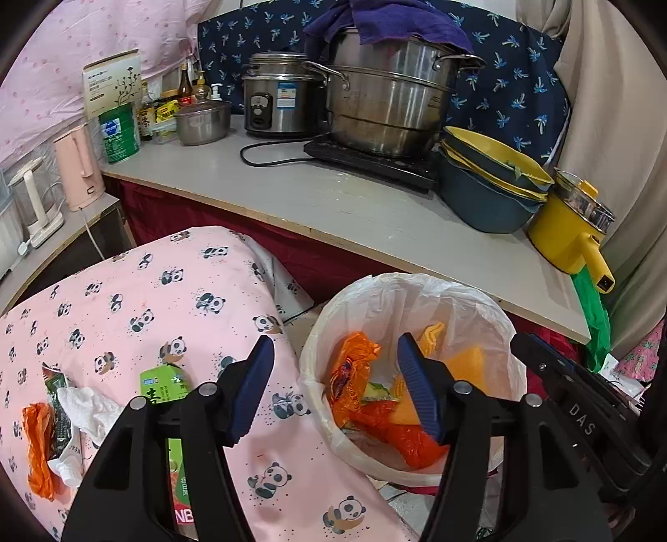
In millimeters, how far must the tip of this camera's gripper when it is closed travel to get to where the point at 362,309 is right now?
193

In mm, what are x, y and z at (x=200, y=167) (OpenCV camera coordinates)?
(-299, -229, 483)

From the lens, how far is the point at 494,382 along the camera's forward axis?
257 mm

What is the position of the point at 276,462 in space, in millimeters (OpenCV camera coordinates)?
(-47, 157, 163)

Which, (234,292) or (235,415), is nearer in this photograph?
(235,415)

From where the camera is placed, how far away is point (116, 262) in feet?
0.98

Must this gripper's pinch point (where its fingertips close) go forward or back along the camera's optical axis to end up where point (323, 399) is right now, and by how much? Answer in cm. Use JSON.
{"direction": "forward", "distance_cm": 7.4}

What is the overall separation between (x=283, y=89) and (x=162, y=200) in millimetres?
428

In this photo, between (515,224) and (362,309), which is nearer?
(362,309)

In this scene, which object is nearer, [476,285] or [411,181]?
[476,285]

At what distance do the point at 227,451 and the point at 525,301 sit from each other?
1.314 feet

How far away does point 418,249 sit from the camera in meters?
0.34

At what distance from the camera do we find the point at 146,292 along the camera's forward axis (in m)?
0.27

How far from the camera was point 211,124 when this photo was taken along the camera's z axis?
23.01 inches

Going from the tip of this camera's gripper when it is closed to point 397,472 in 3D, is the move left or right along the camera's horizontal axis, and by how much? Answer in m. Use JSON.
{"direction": "right", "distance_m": 0.050}

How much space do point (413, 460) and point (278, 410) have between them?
6.91 inches

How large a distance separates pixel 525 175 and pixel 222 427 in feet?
1.44

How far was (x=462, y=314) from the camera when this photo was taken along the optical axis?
0.999ft

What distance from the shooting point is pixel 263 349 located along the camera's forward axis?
105 millimetres

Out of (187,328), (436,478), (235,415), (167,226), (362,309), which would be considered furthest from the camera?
(167,226)

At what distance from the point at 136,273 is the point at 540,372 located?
0.46 meters

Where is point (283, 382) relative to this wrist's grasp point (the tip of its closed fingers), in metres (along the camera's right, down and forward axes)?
(-0.046, 0.067, 0.084)

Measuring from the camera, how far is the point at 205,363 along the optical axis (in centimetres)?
22.1

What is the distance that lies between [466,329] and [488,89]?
0.70 metres

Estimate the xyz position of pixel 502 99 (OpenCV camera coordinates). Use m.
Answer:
(0.474, -0.481, 0.485)

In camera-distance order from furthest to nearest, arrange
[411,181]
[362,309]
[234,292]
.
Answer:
[411,181], [362,309], [234,292]

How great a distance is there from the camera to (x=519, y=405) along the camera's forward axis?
0.06 m
